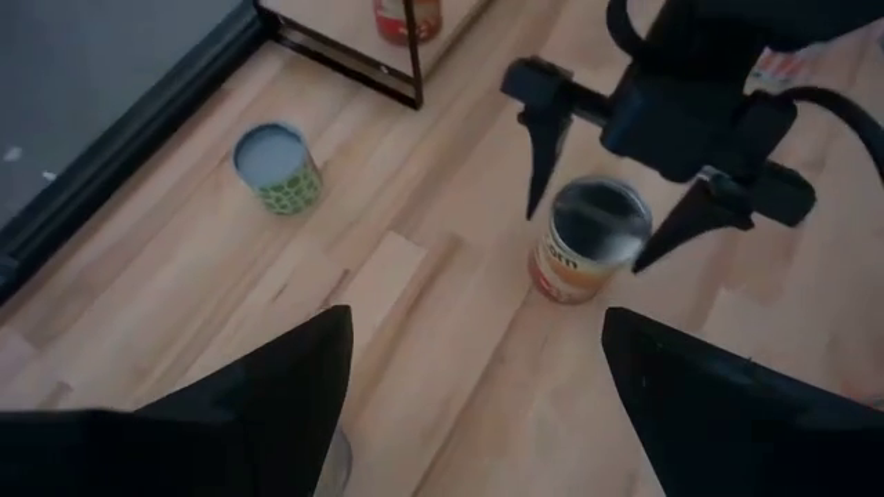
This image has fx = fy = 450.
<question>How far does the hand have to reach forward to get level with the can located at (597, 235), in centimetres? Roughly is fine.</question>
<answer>18 centimetres</answer>
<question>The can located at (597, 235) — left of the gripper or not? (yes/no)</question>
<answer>no</answer>
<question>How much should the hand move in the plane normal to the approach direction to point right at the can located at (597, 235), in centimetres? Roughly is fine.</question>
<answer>9 centimetres to the right, then 3 centimetres down</answer>
